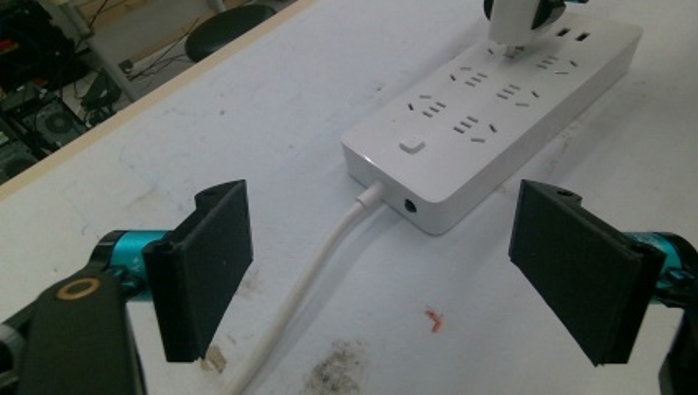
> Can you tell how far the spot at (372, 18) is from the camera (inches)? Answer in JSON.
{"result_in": 16.2}
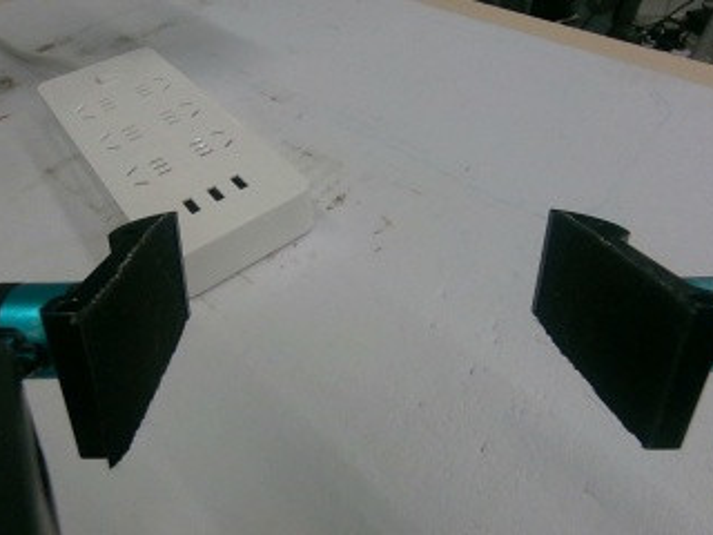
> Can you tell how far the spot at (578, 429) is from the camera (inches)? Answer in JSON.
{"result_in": 7.8}
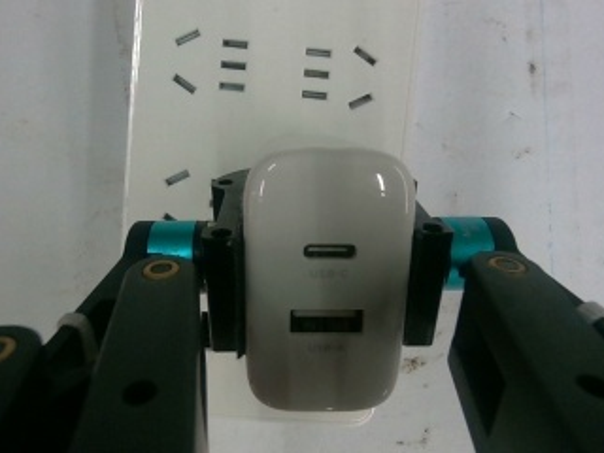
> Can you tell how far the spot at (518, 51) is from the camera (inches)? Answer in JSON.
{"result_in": 6.3}
